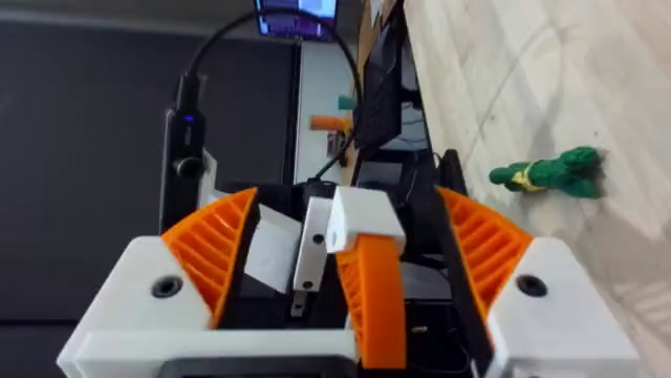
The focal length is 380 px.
The direct distance between the light wooden tabletop at (545, 72) and the surface at (261, 168) works out to 6.4 ft.
The depth of the surface at (439, 69) minus the depth of the green toy vegetable at (550, 172) comes out to 1.0 ft.
The depth of the light wooden tabletop at (545, 72) is 1.0 ft.
Measured from the camera, the surface at (60, 179) is 6.8 ft away.
Measured from the camera, the surface at (305, 55) is 8.8 ft away.
The surface at (473, 145) lies at roughly 1.4 ft from the camera.
The camera sees the surface at (261, 168) at a depth of 7.1 ft.
